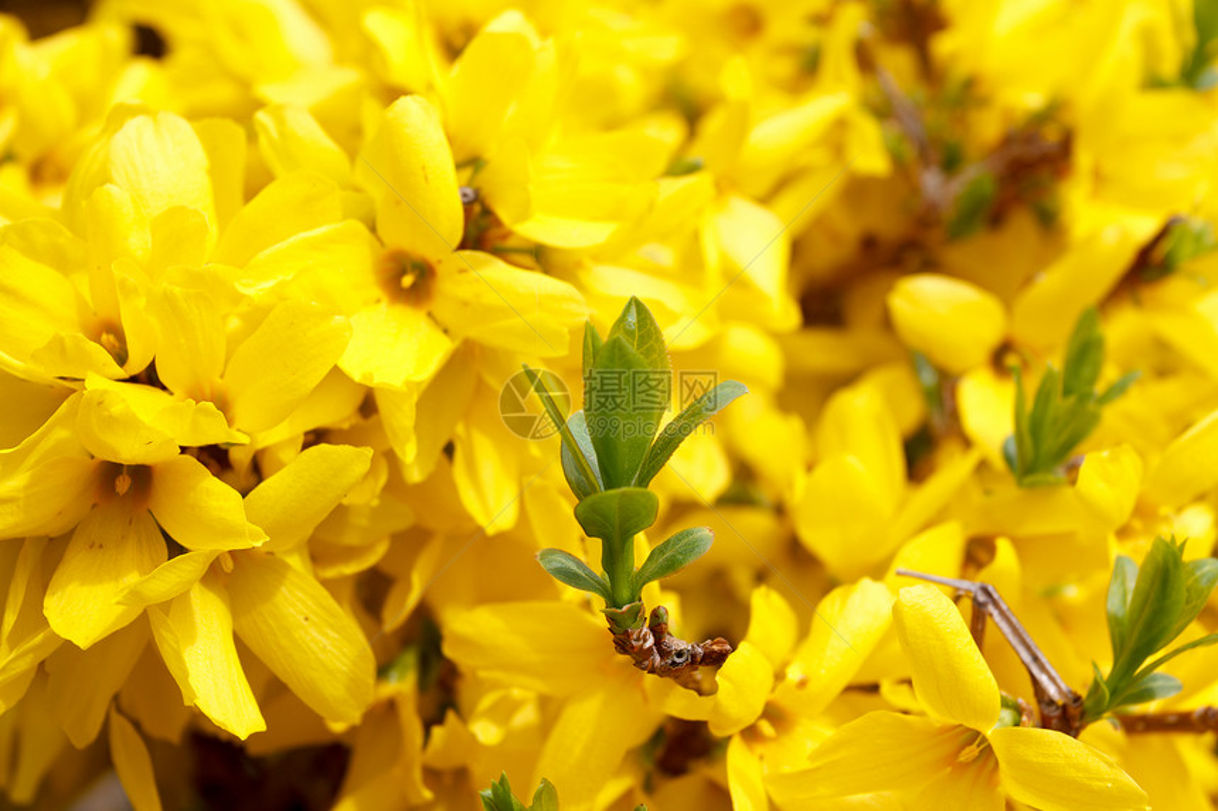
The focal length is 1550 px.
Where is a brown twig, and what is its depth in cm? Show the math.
Pixel: (1024, 647)
Opposite edges: (907, 569), (1082, 726)
Apparent span = sqrt((1082 - 907)^2 + (726 - 569)^2) = 235 px
Real span: about 2.1 cm
Distance from the camera = focal length * real span / apparent span = 1550 * 2.1 / 235 = 13.9 cm
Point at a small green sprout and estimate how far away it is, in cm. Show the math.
Pixel: (625, 476)
Opposite edges: (628, 303), (642, 668)
Apparent span = sqrt((642 - 628)^2 + (668 - 303)^2) = 365 px
Real span: about 3.1 cm
Distance from the camera = focal length * real span / apparent span = 1550 * 3.1 / 365 = 13.2 cm
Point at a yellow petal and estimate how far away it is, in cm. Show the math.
Pixel: (874, 757)
Opposite edges: (769, 787), (973, 731)
Apparent span = sqrt((973 - 769)^2 + (787 - 731)^2) = 212 px
Real span: about 1.8 cm
Distance from the camera = focal length * real span / apparent span = 1550 * 1.8 / 212 = 13.2 cm
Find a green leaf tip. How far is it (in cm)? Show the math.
Pixel: (1061, 408)
Opposite edges: (1020, 486), (1098, 313)
Apparent span = sqrt((1098 - 1020)^2 + (486 - 313)^2) = 190 px
Real span: about 1.9 cm
Distance from the camera = focal length * real span / apparent span = 1550 * 1.9 / 190 = 15.5 cm
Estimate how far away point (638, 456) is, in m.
0.130
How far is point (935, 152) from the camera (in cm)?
20.9
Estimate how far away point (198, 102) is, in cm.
17.6
